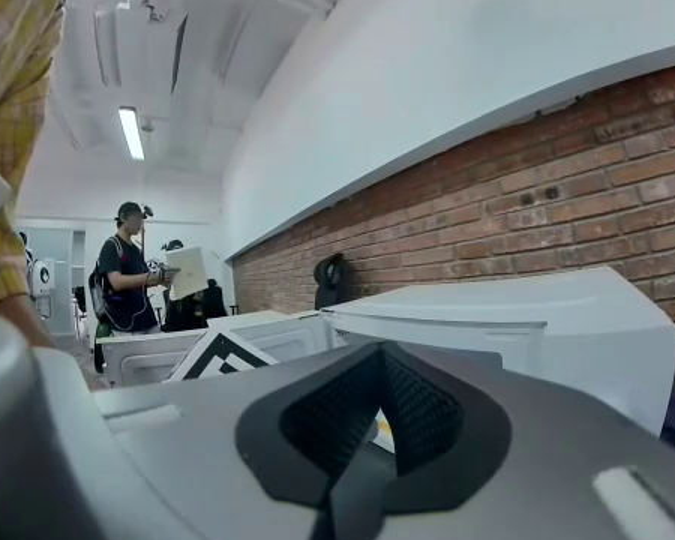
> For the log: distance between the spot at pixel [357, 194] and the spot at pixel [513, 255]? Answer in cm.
~76.2 centimeters
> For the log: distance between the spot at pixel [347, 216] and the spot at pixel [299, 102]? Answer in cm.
~89.6 centimeters
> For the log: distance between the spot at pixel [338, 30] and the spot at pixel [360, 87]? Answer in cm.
~61.2 centimeters
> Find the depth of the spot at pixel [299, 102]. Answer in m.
~1.280 meters
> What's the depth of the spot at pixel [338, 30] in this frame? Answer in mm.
~892 millimeters
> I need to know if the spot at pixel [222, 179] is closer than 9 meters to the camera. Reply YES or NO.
YES
